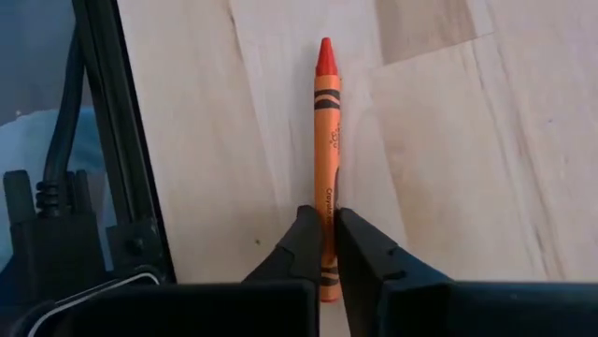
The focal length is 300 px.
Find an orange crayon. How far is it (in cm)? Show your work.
Position in the image: (327, 140)
Edges: (327, 37), (327, 301)
Apparent size = 301 - 37 = 264 px
True size ~ 7.7 cm
Distance = focal length * true size / apparent size = 300 * 7.7 / 264 = 8.8 cm
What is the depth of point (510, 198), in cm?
8.1
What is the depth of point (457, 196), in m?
0.083
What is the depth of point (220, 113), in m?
0.096
